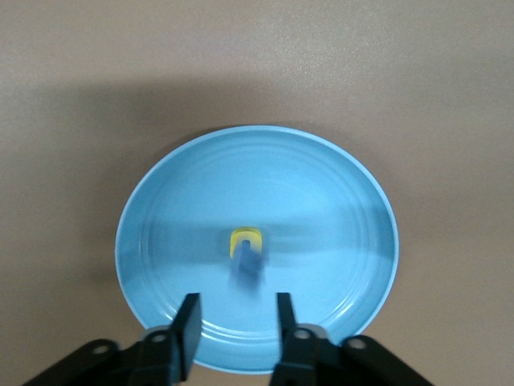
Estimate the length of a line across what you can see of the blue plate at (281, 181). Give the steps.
True span ≈ 19.2 cm
Opposite edges: (127, 299), (382, 191)
Span in the image = √((382 − 127)² + (299 − 191)²) = 277 px
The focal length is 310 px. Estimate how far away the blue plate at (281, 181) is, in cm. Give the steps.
Depth = focal length × true span ÷ span in the image = 310 × 19.2 ÷ 277 = 21.5 cm
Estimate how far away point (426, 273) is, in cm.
25.3
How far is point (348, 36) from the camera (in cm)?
19.4
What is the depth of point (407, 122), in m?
0.213
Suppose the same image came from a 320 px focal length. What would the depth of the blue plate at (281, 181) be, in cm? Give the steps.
Depth = focal length × true span ÷ span in the image = 320 × 19.2 ÷ 277 = 22.2 cm
